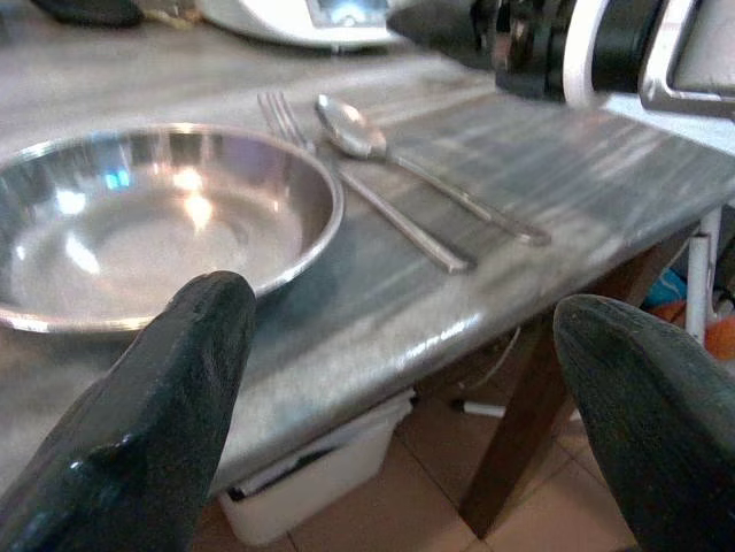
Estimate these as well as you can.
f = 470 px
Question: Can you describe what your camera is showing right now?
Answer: A shiny metal bowl sits on a grey streaked table beside a fork and a spoon, with two dark gripper fingers in the foreground and part of some black and white equipment at the upper right.

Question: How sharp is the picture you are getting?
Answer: The picture is somewhat soft and grainy, with the background blurred.

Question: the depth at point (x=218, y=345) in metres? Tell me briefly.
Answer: It's about 0.079 m away.

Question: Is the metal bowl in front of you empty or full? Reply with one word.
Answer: Empty

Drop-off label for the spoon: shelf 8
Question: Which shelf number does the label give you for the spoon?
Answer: The label gives shelf 8 for the spoon.

